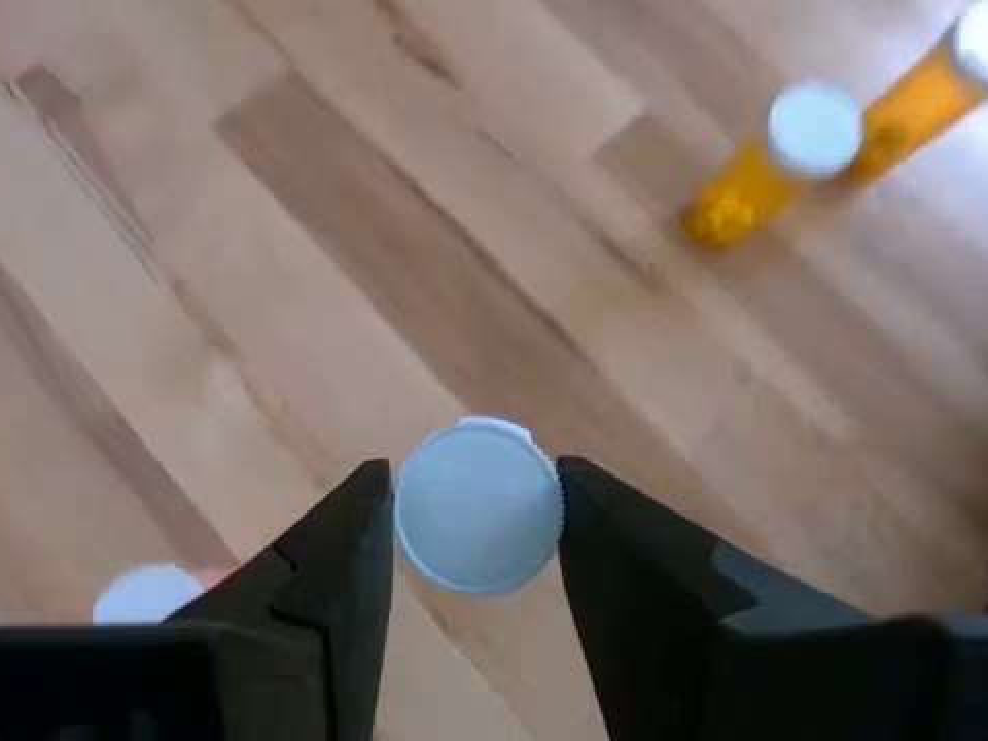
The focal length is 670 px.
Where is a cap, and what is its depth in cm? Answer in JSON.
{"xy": [480, 507], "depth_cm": 10.0}
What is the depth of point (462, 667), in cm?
21.3
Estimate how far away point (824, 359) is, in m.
0.24
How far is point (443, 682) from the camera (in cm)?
21.2
